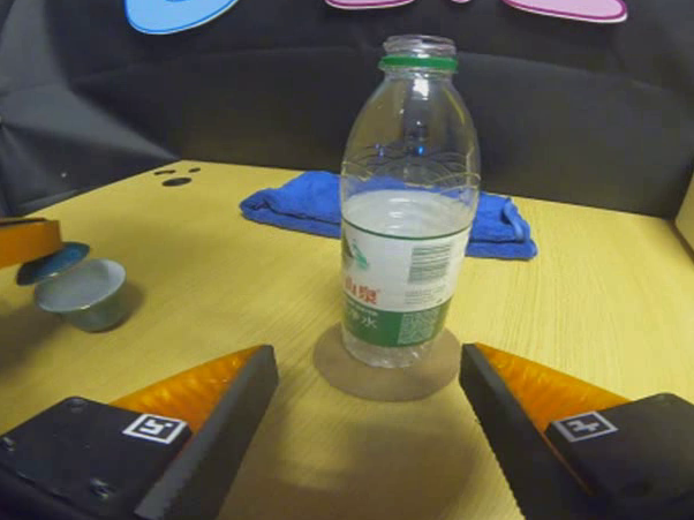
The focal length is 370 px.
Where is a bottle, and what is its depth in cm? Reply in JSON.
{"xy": [409, 163], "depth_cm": 14.6}
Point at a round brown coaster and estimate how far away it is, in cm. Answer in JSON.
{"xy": [374, 382], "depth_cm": 20.3}
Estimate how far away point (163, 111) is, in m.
0.64
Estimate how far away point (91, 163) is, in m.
0.71
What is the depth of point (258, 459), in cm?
14.7
